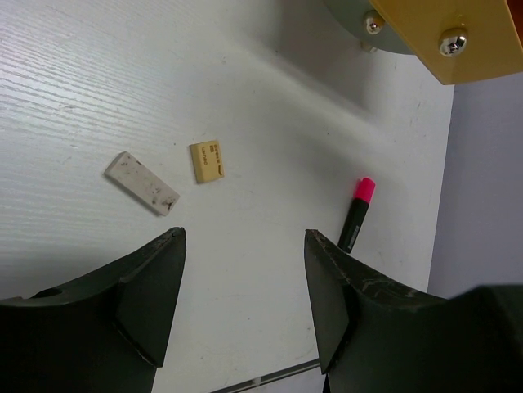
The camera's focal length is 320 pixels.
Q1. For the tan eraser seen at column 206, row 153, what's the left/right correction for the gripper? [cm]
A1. left 3.6

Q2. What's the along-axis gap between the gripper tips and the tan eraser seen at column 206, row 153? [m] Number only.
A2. 0.116

